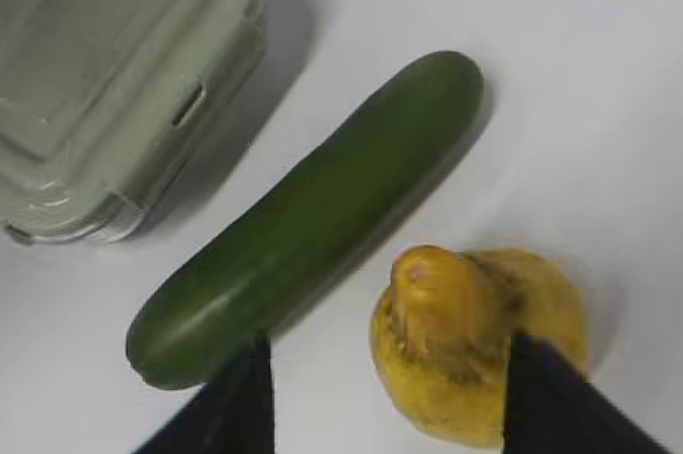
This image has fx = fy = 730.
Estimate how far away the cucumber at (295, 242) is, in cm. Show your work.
True span ≈ 17.4 cm
Endpoints: (143, 379), (482, 74)
Span in pixels = √((482 − 143)² + (379 − 74)²) = 456 px
Distance from the camera = focal length × true span / span in pixels = 730 × 17.4 / 456 = 27.9 cm
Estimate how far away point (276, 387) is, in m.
0.286
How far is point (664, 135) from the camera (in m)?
0.301
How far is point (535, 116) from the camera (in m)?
0.310
